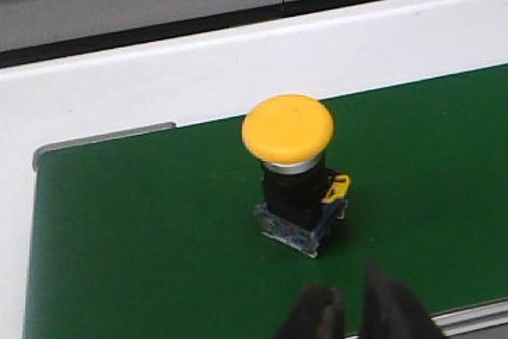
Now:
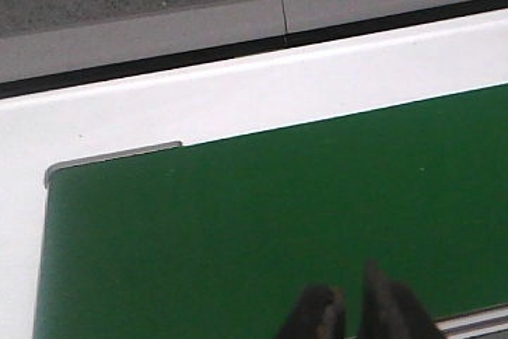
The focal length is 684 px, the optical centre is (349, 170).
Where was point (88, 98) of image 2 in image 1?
[78, 70]
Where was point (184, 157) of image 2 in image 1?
[178, 139]
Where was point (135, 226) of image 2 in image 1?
[127, 212]
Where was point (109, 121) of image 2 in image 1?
[100, 94]
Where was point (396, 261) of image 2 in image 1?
[399, 251]
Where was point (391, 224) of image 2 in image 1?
[393, 212]
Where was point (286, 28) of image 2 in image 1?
out of view
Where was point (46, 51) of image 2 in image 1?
[33, 20]
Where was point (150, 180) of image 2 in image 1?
[143, 163]
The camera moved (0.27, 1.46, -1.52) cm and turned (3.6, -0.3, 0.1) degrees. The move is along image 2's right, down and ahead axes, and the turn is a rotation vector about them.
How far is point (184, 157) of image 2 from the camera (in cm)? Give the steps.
Same point in image 1: (178, 139)
Lens distortion: small
With the camera's turn undone = (178, 139) rotated by (-3.6, 0.3, -0.1) degrees = (182, 182)
Disparity in y = 182 - 157 = 25 px
Pixels from centre = 182 - 170 = 12 px
Depth = (focal length * move down - pixels from centre * move ahead) / disparity = (684 * 1.46 - 12 * (-1.52)) / 25 = (998.64 - (-18.24)) / 25 = 1016.88 / 25 = 40.7 cm
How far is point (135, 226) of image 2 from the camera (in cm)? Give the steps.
Same point in image 1: (127, 212)
Lens distortion: small
With the camera's turn undone = (127, 212) rotated by (-3.6, 0.3, -0.1) degrees = (130, 256)
Disparity in y = 256 - 226 = 30 px
Pixels from centre = 256 - 170 = 86 px
Depth = (focal length * move down - pixels from centre * move ahead) / disparity = (684 * 1.46 - 86 * (-1.52)) / 30 = (998.64 - (-130.72)) / 30 = 1129.36 / 30 = 37.6 cm
